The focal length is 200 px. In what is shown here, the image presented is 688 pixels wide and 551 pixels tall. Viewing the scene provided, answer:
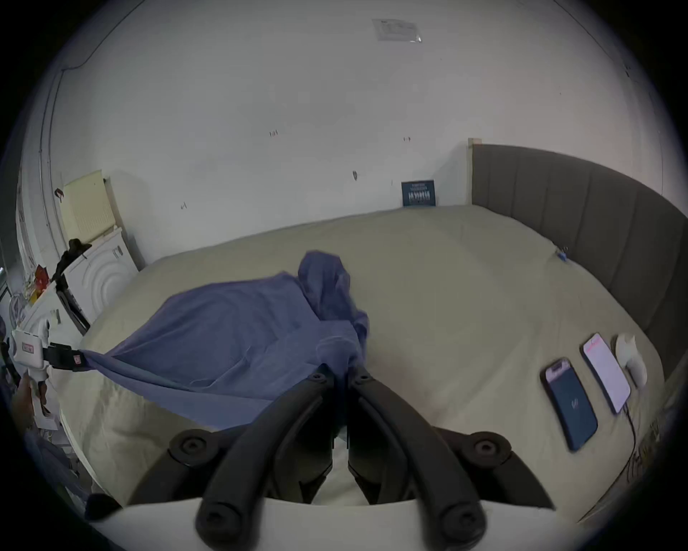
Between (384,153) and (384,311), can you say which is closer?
(384,311)

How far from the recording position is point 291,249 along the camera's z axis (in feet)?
2.236

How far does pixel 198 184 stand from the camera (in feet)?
2.740

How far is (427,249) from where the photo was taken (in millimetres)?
528

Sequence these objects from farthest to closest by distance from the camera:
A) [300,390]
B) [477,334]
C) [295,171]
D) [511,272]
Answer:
[295,171], [511,272], [477,334], [300,390]

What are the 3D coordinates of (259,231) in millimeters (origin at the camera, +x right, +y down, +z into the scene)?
(-448, -238, 1008)

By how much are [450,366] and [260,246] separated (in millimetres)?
755

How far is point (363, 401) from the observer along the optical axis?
70 mm

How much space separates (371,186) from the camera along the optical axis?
0.916 metres

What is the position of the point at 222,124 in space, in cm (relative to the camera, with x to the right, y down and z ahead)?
(-59.0, -73.3, 68.7)

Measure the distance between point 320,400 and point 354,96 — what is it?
3.433 feet

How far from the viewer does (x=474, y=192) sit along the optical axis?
2.614 feet

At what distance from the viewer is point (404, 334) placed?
12.21 inches

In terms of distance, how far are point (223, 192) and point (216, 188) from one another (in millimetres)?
47

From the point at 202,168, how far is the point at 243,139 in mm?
277

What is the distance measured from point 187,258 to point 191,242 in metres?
0.181

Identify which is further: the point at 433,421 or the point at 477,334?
the point at 477,334

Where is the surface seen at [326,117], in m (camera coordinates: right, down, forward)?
(-0.079, -0.709, 0.730)

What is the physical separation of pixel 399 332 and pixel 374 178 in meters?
0.806

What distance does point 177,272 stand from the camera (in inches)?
28.49

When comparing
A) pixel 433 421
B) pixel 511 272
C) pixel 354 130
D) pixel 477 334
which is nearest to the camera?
pixel 433 421

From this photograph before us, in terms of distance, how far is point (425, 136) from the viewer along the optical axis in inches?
30.63

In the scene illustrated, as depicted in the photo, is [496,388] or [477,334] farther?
[477,334]
